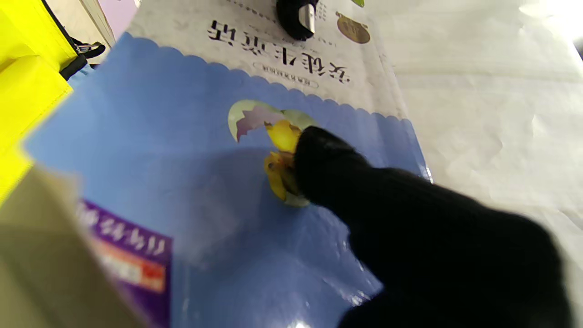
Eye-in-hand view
How far does point column 31, row 127 lie from the point of view of this shot?
=> around 19.4cm
Give me the depth of point column 502, row 180.
=> around 56.2cm
How much farther off is point column 475, row 28 than point column 475, row 140?
=> around 14.1cm
Can you tell me which is farther away, point column 109, row 23 or point column 404, row 36?
=> point column 404, row 36
I'd like the distance from the camera to point column 33, row 109.
=> around 19.5cm
From point column 33, row 109, how far is point column 475, row 140?
=> around 74.9cm
